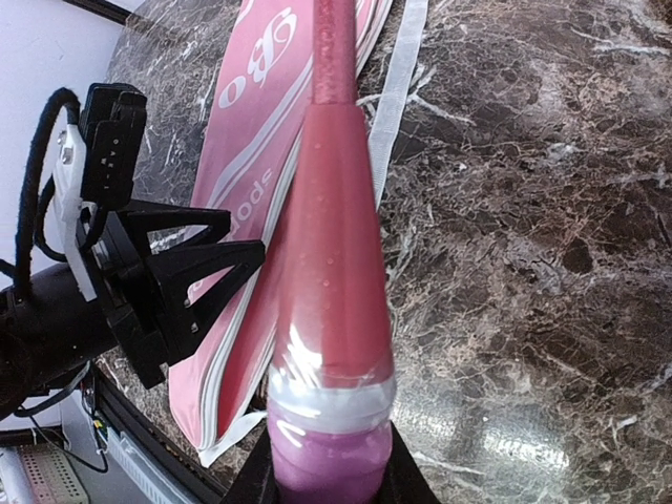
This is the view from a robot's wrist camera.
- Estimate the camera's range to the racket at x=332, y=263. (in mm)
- 52 mm
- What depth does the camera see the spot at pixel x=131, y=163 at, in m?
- 0.13 m
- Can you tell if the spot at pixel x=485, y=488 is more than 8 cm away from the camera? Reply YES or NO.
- YES
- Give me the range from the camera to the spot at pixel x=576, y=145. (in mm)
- 148 mm
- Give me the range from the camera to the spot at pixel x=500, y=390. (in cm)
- 16 cm
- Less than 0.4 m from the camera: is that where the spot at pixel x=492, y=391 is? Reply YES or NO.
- YES
